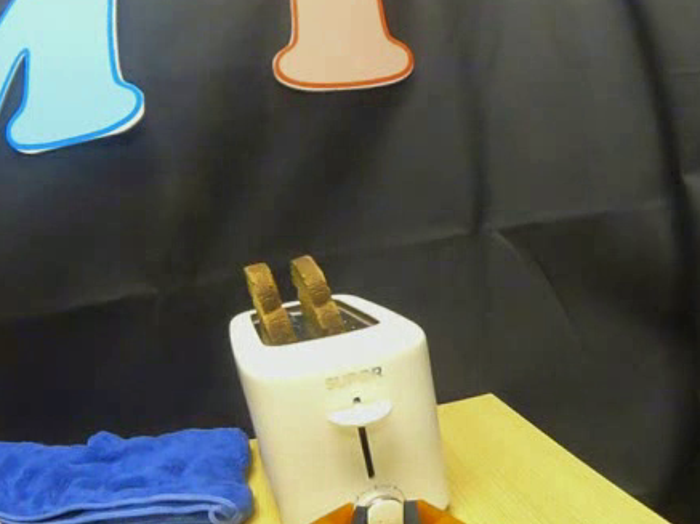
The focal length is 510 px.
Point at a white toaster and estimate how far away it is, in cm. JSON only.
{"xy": [337, 388], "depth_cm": 29.3}
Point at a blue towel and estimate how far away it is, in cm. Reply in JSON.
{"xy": [116, 492], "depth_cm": 35.1}
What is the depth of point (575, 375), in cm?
54.9
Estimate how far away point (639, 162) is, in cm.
46.6
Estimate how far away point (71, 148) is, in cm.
41.8
